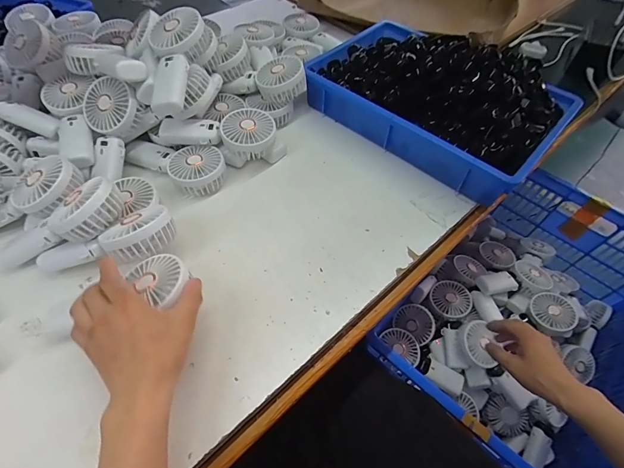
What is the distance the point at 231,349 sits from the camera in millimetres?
422

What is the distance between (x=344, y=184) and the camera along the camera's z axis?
1.903 feet

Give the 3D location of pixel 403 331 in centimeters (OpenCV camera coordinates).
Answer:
(19.6, 20.7, 74.1)

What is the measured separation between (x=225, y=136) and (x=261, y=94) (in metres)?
0.15

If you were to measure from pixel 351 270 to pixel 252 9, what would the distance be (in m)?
0.93

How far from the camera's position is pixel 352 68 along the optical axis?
2.199 ft

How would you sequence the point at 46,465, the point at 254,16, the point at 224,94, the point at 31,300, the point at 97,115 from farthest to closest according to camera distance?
the point at 254,16
the point at 224,94
the point at 97,115
the point at 31,300
the point at 46,465

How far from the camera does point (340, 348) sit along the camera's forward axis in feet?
1.48

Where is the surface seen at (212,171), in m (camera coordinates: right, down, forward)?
(-0.154, -0.098, 0.541)

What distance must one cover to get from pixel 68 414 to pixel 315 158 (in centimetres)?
49.5

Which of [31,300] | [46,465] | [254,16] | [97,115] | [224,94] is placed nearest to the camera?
[46,465]

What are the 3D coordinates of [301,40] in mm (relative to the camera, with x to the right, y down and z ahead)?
(-25, -457, 823)

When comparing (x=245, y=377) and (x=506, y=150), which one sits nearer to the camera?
(x=245, y=377)

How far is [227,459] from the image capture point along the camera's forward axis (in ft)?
1.25

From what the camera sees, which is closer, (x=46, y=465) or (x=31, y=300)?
(x=46, y=465)

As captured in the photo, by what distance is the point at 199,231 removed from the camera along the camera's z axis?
0.51 m

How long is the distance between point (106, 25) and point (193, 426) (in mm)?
794

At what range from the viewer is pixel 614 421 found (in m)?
0.43

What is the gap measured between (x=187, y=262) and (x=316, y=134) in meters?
0.34

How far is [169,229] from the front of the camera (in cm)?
44.1

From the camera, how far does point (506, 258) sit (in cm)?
88.6

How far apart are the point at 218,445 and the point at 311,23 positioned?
0.89 m

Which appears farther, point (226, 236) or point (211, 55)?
point (211, 55)
